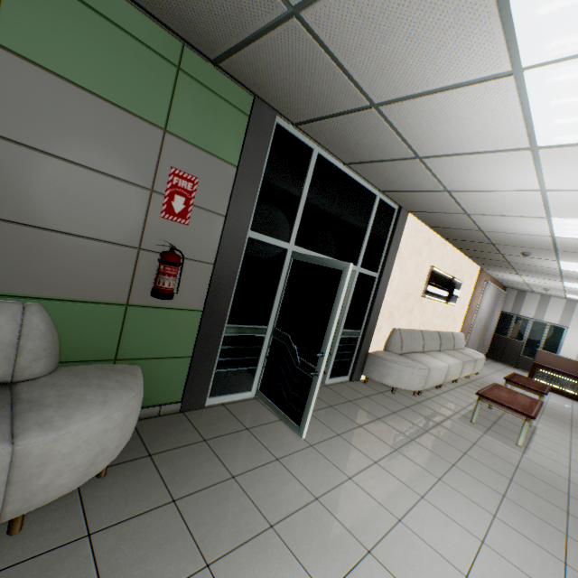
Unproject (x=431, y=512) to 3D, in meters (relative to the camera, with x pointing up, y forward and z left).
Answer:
(-1.98, 2.56, -1.26)

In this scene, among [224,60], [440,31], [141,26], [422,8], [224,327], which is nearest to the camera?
[422,8]

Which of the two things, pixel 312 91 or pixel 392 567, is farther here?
pixel 312 91

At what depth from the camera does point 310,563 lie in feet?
6.05

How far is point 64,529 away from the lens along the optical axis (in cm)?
167

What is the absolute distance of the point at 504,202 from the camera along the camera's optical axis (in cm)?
377

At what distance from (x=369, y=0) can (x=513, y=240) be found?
5.38 metres

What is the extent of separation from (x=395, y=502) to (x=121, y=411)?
242 centimetres

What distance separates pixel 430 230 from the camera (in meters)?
6.20

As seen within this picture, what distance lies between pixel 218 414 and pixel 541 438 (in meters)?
5.62

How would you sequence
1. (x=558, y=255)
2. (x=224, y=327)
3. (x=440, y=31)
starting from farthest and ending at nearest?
(x=558, y=255) > (x=224, y=327) > (x=440, y=31)

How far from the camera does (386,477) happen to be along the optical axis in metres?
2.89

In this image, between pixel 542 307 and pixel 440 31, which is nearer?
pixel 440 31

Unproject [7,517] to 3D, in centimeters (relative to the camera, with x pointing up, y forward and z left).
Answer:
(-119, 150, 146)

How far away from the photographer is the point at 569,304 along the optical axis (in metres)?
11.6

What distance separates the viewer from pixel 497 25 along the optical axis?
1.52 metres

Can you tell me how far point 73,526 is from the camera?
5.57ft

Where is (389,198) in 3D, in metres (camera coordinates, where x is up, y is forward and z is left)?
(1.52, 4.84, -1.69)

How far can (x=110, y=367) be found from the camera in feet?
7.75

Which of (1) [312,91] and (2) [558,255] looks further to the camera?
(2) [558,255]

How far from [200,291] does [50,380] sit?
136 centimetres

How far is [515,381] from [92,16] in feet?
29.4

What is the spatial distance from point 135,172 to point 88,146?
0.32 metres
